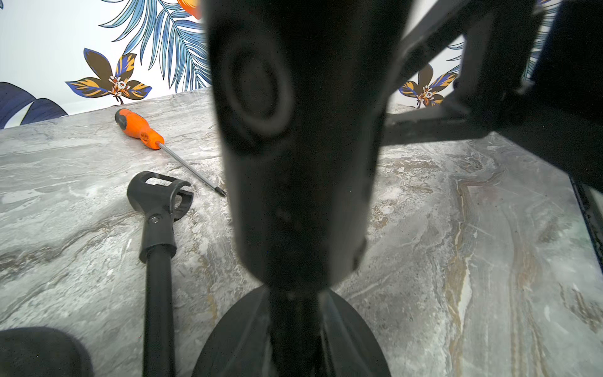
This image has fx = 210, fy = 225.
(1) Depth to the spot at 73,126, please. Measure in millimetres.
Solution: 341 millimetres.
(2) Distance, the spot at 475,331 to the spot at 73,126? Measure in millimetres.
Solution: 555 millimetres.
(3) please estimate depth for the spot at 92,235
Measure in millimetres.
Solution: 191 millimetres.
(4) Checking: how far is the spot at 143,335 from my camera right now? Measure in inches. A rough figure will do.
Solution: 5 inches.
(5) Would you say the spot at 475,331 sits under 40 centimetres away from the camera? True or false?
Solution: True.
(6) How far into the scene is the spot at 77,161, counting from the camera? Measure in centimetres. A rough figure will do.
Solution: 27 centimetres.
